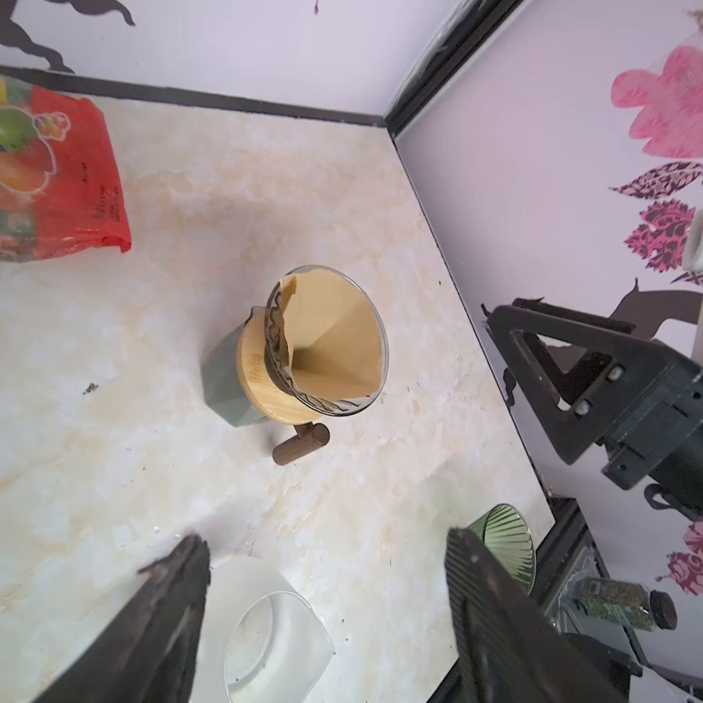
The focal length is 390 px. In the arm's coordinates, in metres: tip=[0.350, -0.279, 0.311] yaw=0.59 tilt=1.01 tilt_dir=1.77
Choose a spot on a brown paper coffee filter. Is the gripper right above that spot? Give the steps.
Brown paper coffee filter: at (332, 333)
Spot straight below the gripper: (131, 542)
Offset right in the picture ≈ 0.112 m
Offset up in the picture ≈ 0.150 m
Picture right, in the arm's axes = (cos(yaw), sin(yaw)) = (cos(0.59), sin(0.59)) = (0.831, 0.556)
Picture up, in the arm's axes = (-sin(yaw), cos(yaw)) = (-0.556, 0.831)
Move = offset right * picture right + offset up * picture up = 0.112 * (0.831, 0.556) + 0.150 * (-0.556, 0.831) = (0.010, 0.187) m
New position = tip + move = (0.350, -0.279) + (0.010, 0.187) = (0.360, -0.092) m
Distance to move = sqrt(0.010^2 + 0.187^2) = 0.187 m
Lined up (within 0.02 m)? 0.187 >= 0.02, so no
